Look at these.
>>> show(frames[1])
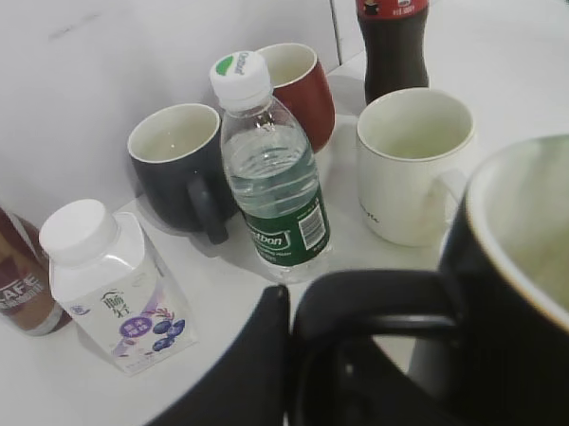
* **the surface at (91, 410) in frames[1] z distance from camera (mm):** 321
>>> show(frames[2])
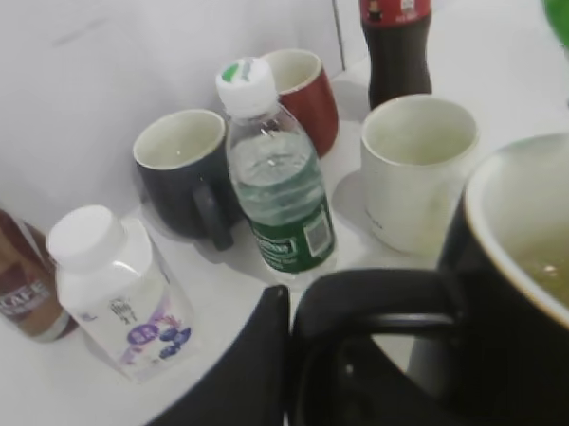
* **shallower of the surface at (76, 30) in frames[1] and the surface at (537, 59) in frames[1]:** surface at (76, 30) in frames[1]
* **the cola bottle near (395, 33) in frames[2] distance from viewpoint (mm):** 389
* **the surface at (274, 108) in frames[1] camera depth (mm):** 271
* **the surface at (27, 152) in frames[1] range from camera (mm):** 385
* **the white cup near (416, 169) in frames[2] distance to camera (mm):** 300
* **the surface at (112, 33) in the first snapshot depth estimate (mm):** 382
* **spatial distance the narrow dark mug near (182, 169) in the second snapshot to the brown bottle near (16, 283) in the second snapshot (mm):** 136
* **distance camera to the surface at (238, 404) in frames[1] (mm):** 70
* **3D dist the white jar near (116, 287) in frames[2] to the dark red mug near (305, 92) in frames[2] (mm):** 232
